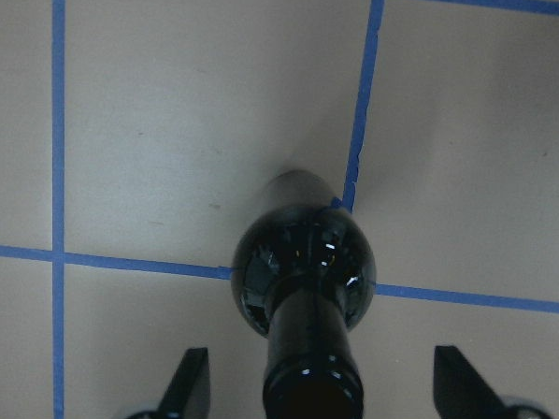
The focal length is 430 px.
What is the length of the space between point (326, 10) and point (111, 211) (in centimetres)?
23.7

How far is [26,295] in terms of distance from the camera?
38.7cm

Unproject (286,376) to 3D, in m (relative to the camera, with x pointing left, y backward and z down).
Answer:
(-0.002, -0.122, 0.047)

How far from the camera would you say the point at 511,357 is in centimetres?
38.6

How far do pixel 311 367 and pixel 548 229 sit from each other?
32.2cm

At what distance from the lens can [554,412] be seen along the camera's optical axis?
0.397m

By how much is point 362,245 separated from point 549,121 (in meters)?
0.235

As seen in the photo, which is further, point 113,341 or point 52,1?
point 113,341

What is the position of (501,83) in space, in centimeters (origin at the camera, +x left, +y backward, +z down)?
(-17.3, -33.3, -9.8)

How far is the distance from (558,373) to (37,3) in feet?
1.766

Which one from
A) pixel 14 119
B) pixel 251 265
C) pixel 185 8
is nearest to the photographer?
pixel 251 265

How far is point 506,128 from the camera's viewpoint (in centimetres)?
34.0

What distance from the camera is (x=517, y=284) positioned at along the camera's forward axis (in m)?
0.370

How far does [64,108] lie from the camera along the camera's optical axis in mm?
348

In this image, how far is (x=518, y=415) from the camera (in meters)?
0.104

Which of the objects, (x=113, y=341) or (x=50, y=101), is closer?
(x=50, y=101)

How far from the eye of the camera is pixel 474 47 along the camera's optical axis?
0.327m

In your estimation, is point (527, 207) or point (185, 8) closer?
point (185, 8)

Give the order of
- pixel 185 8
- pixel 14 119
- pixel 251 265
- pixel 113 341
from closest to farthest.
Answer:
pixel 251 265 < pixel 185 8 < pixel 14 119 < pixel 113 341

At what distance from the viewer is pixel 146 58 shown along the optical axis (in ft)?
1.107

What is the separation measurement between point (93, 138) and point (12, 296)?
16.4cm

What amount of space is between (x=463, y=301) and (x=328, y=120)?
0.197m

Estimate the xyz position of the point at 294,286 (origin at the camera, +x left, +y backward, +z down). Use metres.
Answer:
(-0.006, -0.176, 0.031)
